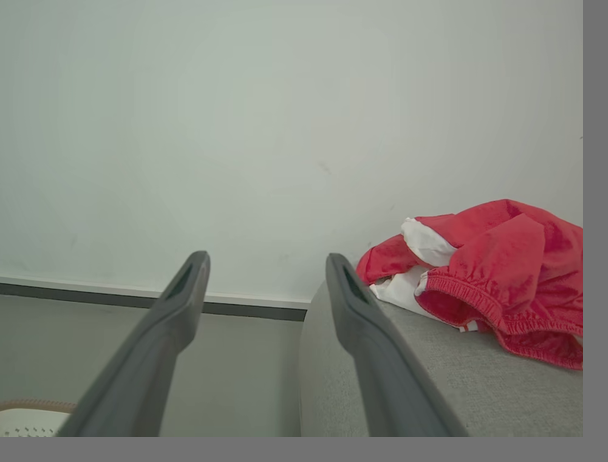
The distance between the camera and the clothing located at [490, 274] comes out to 27.5 cm.
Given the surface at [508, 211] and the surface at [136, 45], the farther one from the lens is the surface at [136, 45].
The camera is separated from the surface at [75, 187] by 67.4 cm.
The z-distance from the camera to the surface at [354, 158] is 66.5 cm.
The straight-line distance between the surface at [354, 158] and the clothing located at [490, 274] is 43.3 cm.
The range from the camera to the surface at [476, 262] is 28.9 cm.
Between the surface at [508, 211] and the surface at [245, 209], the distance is 50.5 cm.
